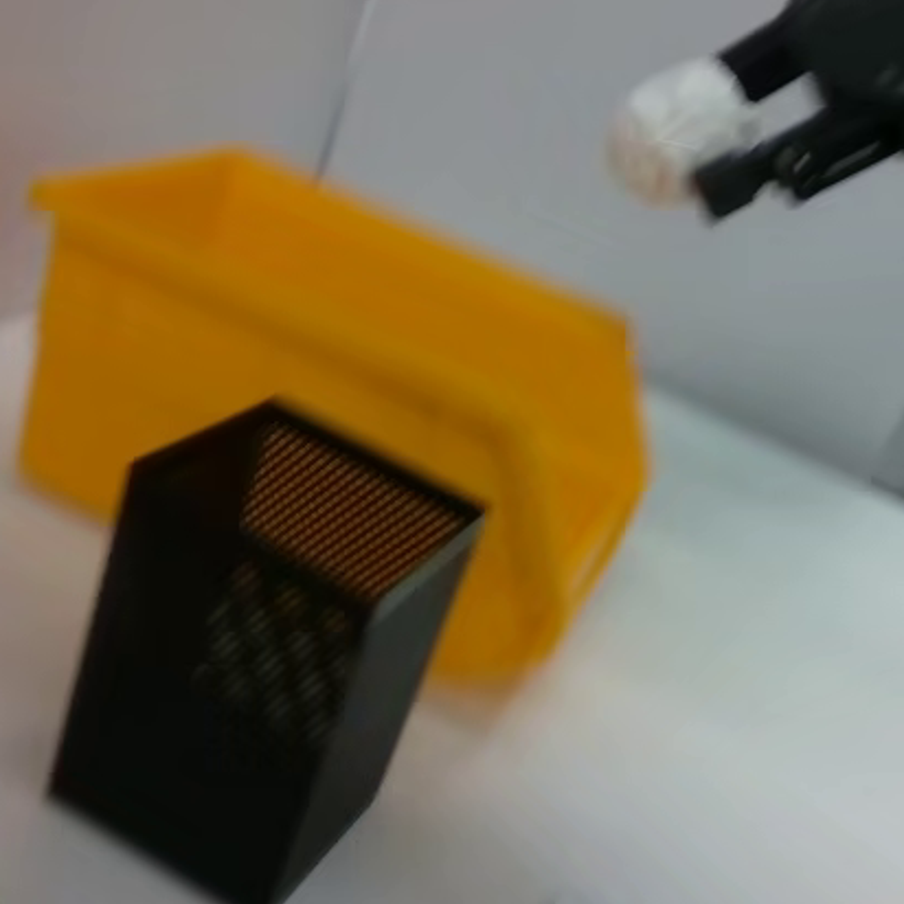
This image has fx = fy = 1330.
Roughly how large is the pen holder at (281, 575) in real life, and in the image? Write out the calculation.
True size ≈ 12.3 cm
Edges: (162, 861), (333, 433)
Apparent size = √((333 − 162)² + (861 − 433)²) = 461 px
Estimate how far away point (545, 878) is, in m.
0.403
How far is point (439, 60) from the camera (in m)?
0.827
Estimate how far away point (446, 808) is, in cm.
41.7
